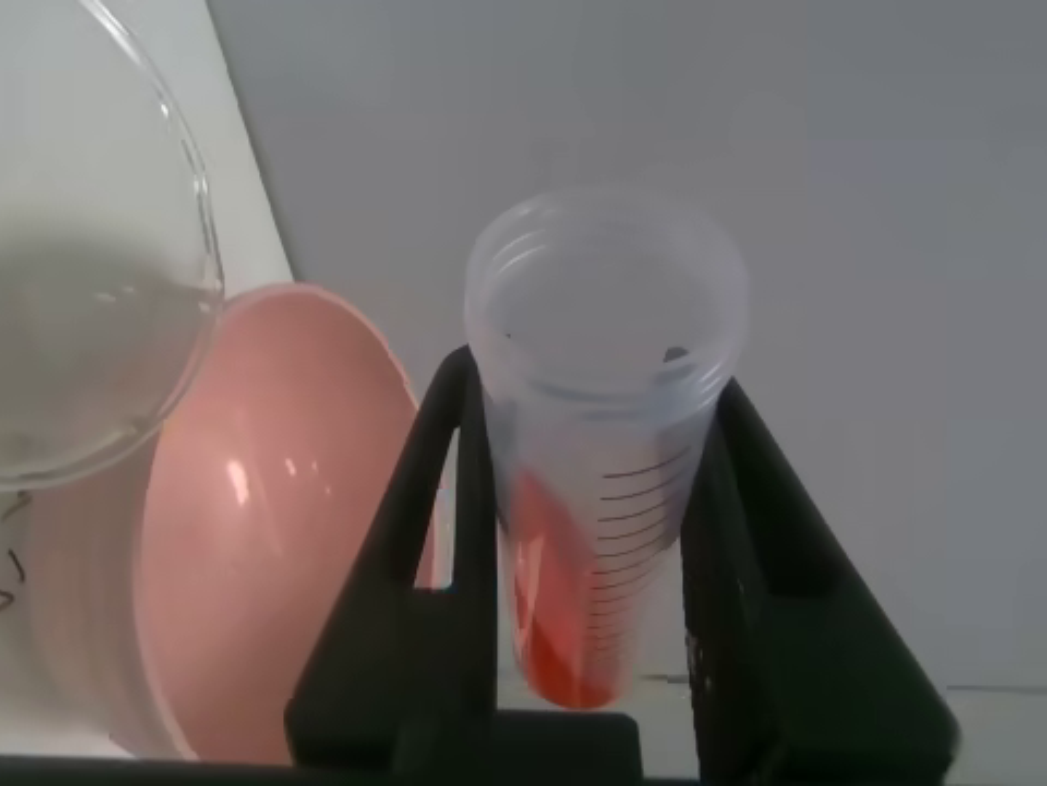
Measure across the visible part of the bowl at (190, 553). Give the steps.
Actual span ≈ 12.5 cm
Edge pixels: (120, 743), (286, 286)
Apparent span = sqrt((286 - 120)^2 + (743 - 286)^2) = 486 px
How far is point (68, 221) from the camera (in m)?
0.226
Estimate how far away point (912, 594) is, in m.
0.325
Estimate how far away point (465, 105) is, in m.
0.281
